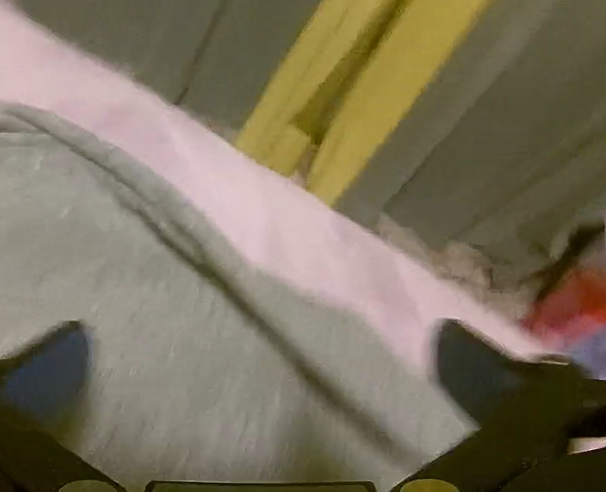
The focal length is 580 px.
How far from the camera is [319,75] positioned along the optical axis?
1.00 metres

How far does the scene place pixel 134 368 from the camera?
0.21 meters

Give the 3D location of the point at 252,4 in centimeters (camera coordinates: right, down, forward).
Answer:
(-8.7, -42.8, 96.1)

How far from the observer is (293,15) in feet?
3.16

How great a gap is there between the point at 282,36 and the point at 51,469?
101.0 centimetres

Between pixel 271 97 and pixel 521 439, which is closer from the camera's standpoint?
pixel 521 439

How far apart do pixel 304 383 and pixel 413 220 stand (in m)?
0.98

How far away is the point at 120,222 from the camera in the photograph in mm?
250

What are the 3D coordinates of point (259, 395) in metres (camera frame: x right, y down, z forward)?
(-0.017, 0.062, 0.235)

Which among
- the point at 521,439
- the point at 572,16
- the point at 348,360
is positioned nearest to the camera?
the point at 521,439

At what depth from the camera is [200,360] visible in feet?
0.76

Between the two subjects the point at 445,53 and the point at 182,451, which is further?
the point at 445,53

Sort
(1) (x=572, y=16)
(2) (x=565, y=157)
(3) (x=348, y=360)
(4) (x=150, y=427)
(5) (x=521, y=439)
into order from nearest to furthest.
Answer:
(5) (x=521, y=439)
(4) (x=150, y=427)
(3) (x=348, y=360)
(1) (x=572, y=16)
(2) (x=565, y=157)

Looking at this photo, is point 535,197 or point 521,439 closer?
point 521,439

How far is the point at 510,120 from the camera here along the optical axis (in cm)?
99.9

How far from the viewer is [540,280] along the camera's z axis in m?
1.22

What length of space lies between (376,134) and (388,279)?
0.71 m

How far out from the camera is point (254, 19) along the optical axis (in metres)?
0.98

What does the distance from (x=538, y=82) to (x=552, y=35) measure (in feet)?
0.30

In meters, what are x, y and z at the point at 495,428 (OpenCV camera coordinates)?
(0.029, 0.028, 0.081)

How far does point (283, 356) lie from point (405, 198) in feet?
3.11

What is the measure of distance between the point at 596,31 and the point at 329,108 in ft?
1.70

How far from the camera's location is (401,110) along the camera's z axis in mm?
976
